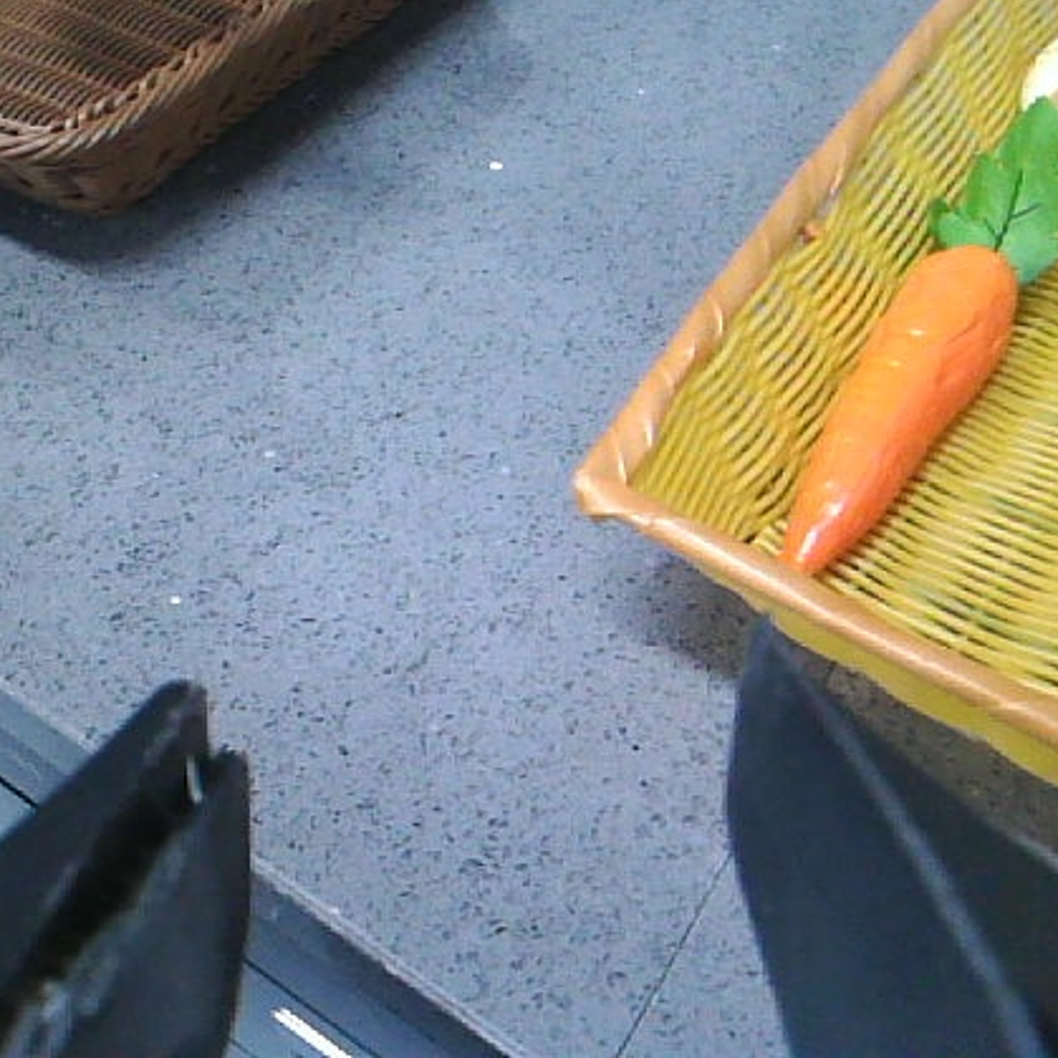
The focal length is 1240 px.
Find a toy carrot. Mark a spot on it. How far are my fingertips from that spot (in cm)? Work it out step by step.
Where the fingertips would meet: pixel (486, 763), depth ≈ 11.7 cm
Toy carrot: pixel (935, 344), depth ≈ 38.7 cm
Forward = object depth - fingertip depth = 38.7 - 11.7 = 27.0 cm
Right of the fingertips ≈ 14.6 cm
Down from the fingertips ≈ -5.6 cm
Distance = √(forward² + right² + down²) = √(27.0² + 14.6² + (-5.6)²) = 31.2 cm
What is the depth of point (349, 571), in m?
0.388
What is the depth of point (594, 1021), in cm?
29.6
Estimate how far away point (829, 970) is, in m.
0.090
